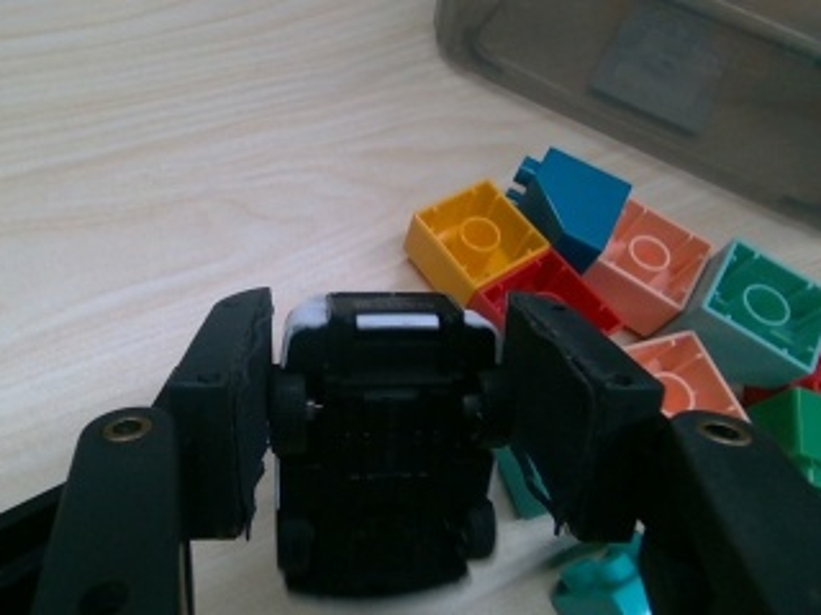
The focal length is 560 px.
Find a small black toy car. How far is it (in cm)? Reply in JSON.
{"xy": [380, 444], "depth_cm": 9.5}
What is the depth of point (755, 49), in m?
0.269
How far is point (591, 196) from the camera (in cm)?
17.4
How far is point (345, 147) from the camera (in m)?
0.218
